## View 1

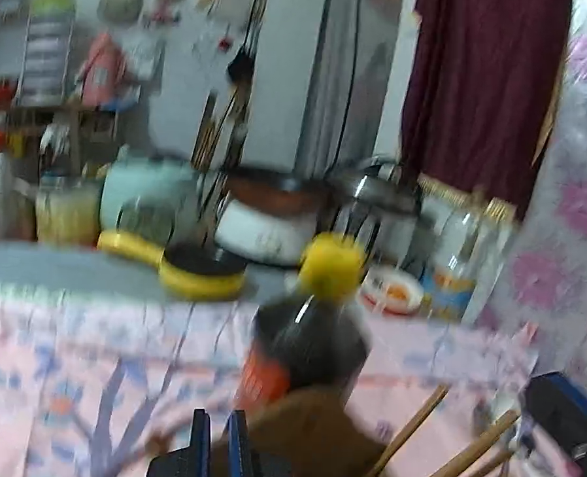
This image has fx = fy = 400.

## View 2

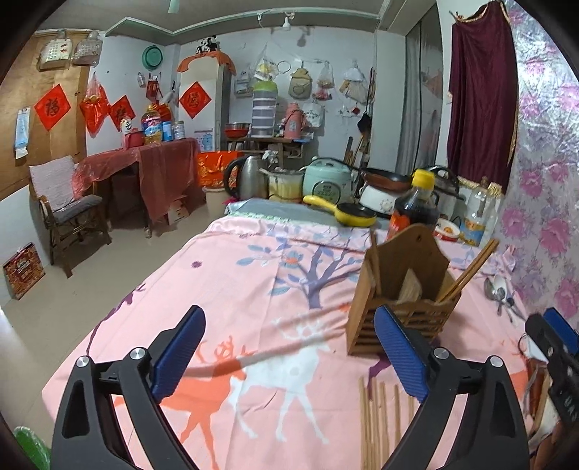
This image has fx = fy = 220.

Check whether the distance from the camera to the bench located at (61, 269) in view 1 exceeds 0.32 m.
yes
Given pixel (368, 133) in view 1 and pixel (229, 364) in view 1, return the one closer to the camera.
pixel (229, 364) in view 1
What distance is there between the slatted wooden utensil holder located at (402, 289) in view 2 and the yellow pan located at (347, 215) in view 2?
around 0.47 m
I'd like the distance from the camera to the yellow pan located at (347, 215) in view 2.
around 0.72 m
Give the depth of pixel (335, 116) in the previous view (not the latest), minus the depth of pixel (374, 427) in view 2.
2.04 m
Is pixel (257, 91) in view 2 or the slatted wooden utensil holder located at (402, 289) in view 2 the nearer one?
the slatted wooden utensil holder located at (402, 289) in view 2
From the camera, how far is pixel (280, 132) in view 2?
around 2.02 m
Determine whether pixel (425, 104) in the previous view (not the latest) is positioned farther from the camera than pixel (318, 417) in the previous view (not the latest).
yes
